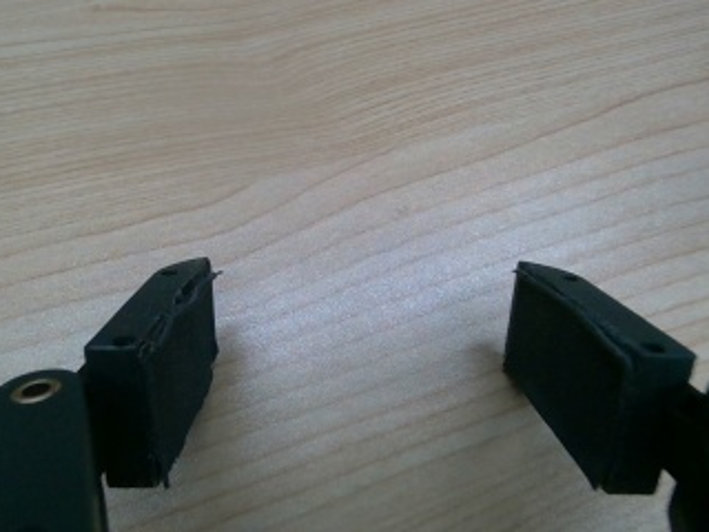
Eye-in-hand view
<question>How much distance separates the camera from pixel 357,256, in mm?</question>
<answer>120 mm</answer>
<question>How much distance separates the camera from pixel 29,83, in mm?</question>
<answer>143 mm</answer>
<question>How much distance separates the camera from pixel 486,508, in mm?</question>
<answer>94 mm</answer>
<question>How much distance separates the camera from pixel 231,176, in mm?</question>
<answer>130 mm</answer>
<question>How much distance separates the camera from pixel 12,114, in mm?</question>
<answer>136 mm</answer>
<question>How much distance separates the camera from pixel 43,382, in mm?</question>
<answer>60 mm</answer>
